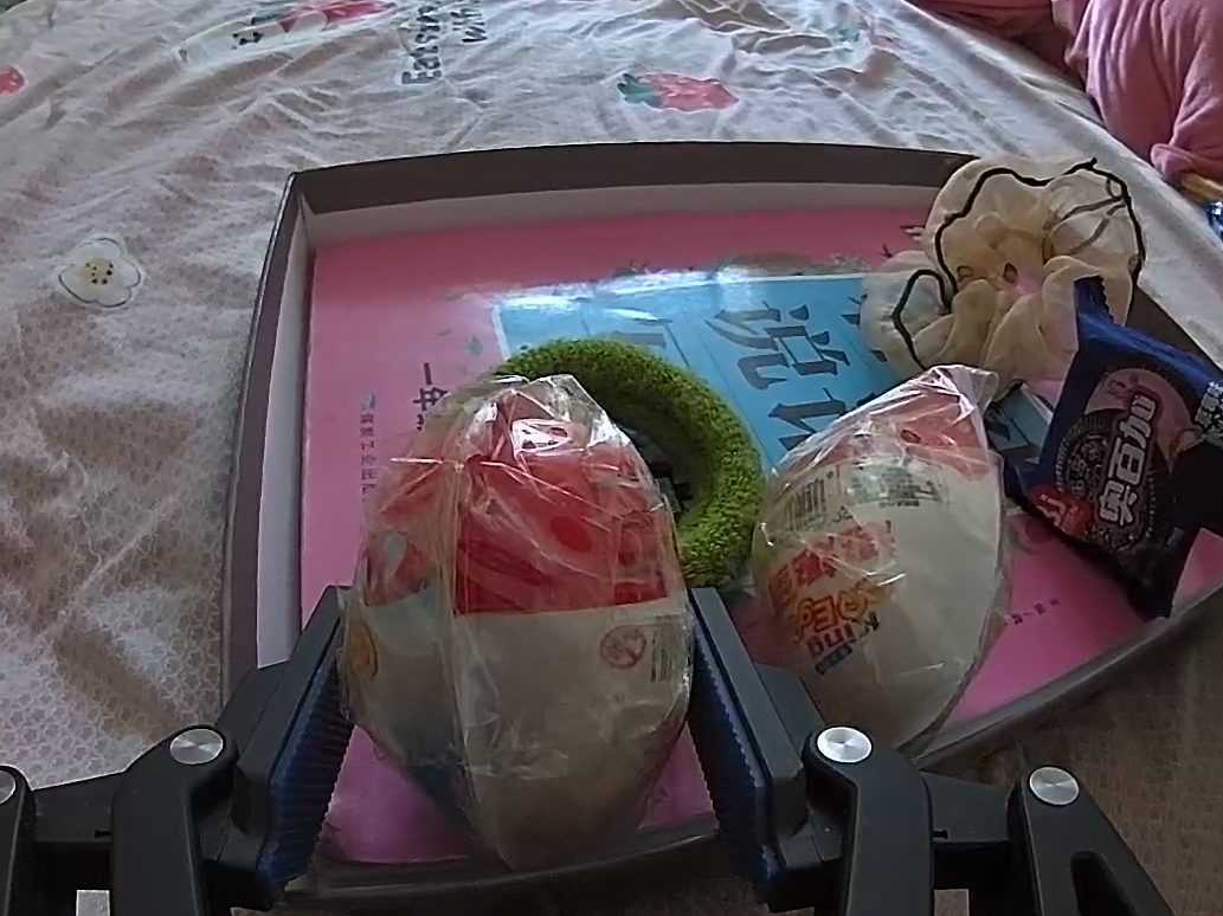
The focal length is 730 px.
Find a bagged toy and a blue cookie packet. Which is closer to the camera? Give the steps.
Bagged toy: pixel (516, 615), depth ≈ 8.8 cm
Blue cookie packet: pixel (1134, 401), depth ≈ 13.3 cm
Comparison: 8.8 < 13.3
Closer to the camera: bagged toy
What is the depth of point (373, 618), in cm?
9.3
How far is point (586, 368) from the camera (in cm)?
17.4
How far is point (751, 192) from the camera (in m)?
0.28
